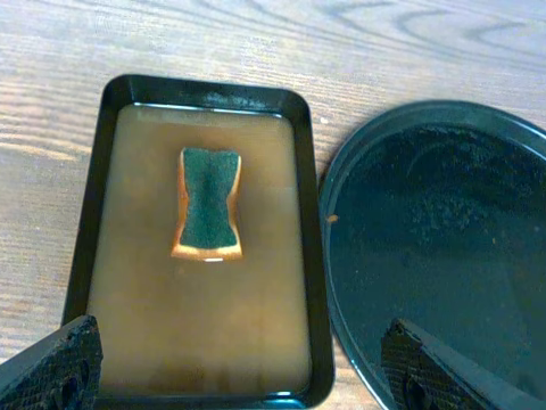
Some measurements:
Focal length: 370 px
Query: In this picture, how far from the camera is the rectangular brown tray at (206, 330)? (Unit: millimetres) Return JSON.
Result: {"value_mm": 287}
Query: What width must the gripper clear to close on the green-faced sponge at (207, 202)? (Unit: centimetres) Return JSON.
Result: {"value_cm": 4.7}
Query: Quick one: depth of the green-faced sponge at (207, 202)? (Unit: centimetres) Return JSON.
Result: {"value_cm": 30.1}
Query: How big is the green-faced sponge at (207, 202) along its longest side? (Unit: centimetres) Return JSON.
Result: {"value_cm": 9.4}
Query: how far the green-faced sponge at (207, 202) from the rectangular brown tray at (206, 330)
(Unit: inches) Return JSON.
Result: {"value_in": 4.0}
